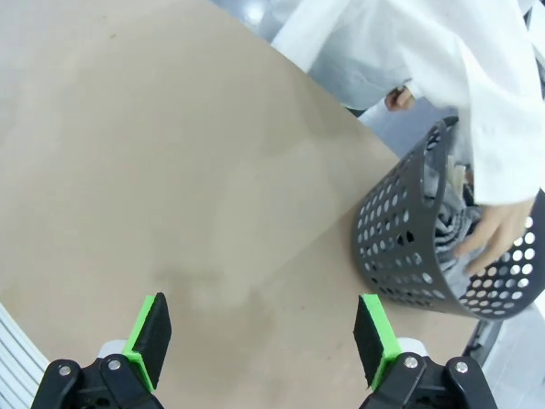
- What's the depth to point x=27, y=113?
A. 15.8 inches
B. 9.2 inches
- A
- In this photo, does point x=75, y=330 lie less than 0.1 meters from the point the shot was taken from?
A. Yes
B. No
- B
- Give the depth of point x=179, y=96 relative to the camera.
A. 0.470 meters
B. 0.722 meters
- A
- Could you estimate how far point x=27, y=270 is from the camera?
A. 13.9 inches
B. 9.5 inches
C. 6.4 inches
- A
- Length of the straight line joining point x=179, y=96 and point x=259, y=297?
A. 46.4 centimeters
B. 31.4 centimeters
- B
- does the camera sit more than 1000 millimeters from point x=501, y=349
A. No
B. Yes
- B
